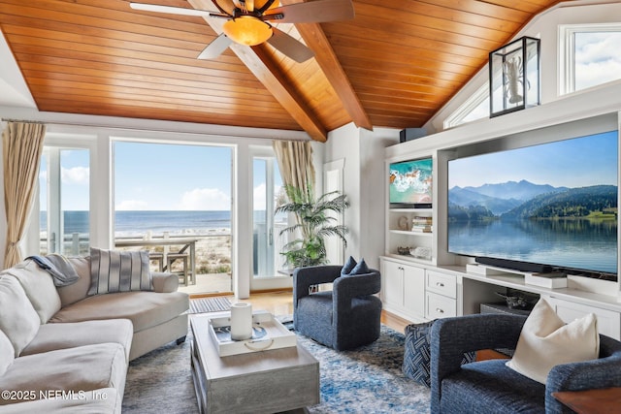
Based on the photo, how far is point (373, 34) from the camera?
373 cm

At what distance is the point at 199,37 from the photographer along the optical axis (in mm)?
4062

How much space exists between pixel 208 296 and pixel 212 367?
3800mm

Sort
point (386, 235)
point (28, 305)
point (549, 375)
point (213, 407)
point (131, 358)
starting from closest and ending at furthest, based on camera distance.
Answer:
1. point (549, 375)
2. point (213, 407)
3. point (28, 305)
4. point (131, 358)
5. point (386, 235)

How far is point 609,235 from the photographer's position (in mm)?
2762

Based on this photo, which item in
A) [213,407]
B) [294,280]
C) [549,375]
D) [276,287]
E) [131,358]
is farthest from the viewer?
[276,287]

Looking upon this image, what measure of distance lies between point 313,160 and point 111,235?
3.02 m

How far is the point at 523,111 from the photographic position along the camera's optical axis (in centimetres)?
334

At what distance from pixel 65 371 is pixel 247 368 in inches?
36.1

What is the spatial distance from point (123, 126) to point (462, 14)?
4.18m

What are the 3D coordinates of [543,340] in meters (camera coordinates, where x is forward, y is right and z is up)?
(1.78, 1.06, -0.61)

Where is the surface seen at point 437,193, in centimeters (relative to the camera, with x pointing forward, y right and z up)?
(439, 142, 15)

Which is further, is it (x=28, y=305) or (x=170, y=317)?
(x=170, y=317)

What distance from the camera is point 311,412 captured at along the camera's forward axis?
2438 mm

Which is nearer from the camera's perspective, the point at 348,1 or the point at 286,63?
the point at 348,1

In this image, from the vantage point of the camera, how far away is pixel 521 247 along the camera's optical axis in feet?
11.4

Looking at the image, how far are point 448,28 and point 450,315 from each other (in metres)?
2.78

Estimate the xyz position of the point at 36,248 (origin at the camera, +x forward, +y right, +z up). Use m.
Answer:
(5.03, -3.52, -0.54)

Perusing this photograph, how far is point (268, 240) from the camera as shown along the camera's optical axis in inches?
241

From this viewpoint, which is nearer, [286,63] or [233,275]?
[286,63]

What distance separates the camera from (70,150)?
16.8 feet

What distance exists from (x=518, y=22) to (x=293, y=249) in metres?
4.02

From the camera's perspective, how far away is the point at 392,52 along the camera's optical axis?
3.99 m
